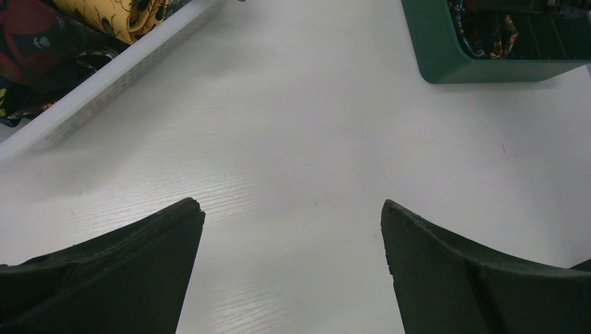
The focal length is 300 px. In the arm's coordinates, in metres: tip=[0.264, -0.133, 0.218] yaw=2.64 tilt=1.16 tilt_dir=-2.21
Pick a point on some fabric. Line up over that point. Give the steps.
Fabric: at (44, 37)
Going straight down, the gripper lands at: (243, 228)
Error right in the picture ≈ -0.163 m
Error up in the picture ≈ 0.126 m
Picture right, in the arm's axes = (cos(yaw), sin(yaw)) = (cos(2.64), sin(2.64)) = (-0.877, 0.481)
Picture up, in the arm's axes = (-sin(yaw), cos(yaw)) = (-0.481, -0.877)
Move = error right * picture right + error up * picture up = -0.163 * (-0.877, 0.481) + 0.126 * (-0.481, -0.877) = (0.082, -0.189) m
Goal = tip + move = (0.264, -0.133) + (0.082, -0.189) = (0.346, -0.322) m
Length of the move = sqrt(0.082^2 + (-0.189)^2) = 0.206 m
Lined up before the move (within 0.02 m)? 0.206 >= 0.02, so no
